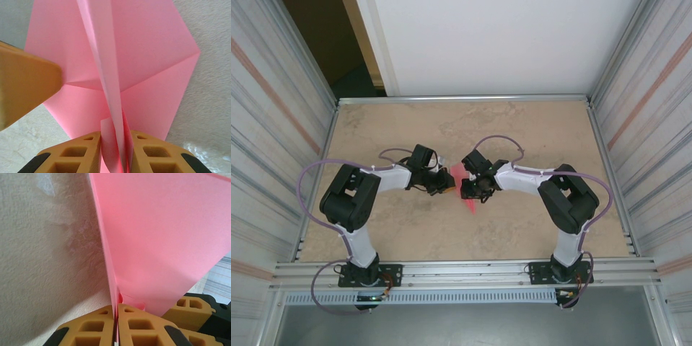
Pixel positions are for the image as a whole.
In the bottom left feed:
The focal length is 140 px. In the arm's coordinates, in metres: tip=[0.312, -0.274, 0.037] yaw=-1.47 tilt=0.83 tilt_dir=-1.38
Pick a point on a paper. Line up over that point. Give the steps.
Paper: pixel (162, 238)
Spot straight below the gripper: (95, 296)
Gap right in the picture ≈ 0.035 m
Gap up in the picture ≈ 0.044 m
Picture right, in the arm's axes = (cos(yaw), sin(yaw)) = (cos(-1.47), sin(-1.47)) = (0.101, -0.995)
Picture up, in the arm's axes = (-sin(yaw), cos(yaw)) = (0.995, 0.101)
Move = gap right · picture right + gap up · picture up = 0.035 · (0.101, -0.995) + 0.044 · (0.995, 0.101) = (0.047, -0.030) m
Goal = tip + move = (0.312, -0.274) + (0.047, -0.030) = (0.359, -0.304) m
Distance to move = √(0.047² + (-0.030)²) = 0.056 m
Lined up already (within 0.02 m)? 0.056 ≥ 0.02, so no
